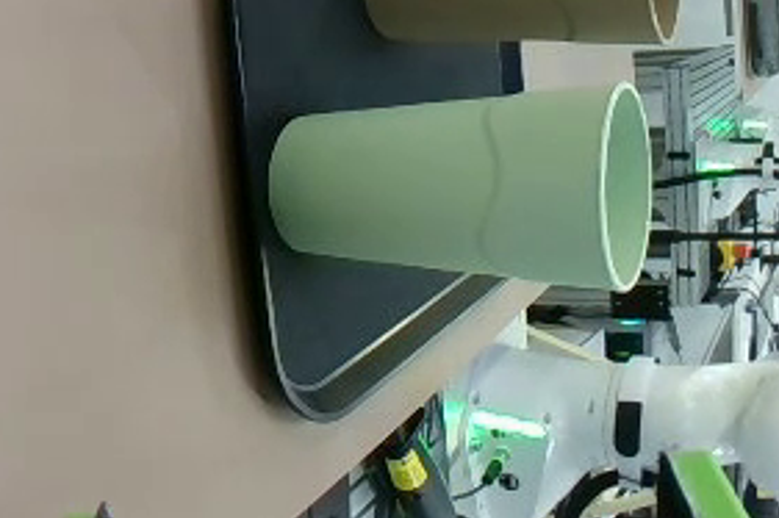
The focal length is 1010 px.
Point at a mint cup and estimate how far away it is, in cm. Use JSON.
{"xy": [525, 186], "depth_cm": 38.9}
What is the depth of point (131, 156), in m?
0.373
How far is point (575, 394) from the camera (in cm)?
92.9
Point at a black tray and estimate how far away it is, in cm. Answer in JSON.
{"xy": [342, 322], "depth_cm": 51.6}
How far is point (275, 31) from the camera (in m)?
0.460
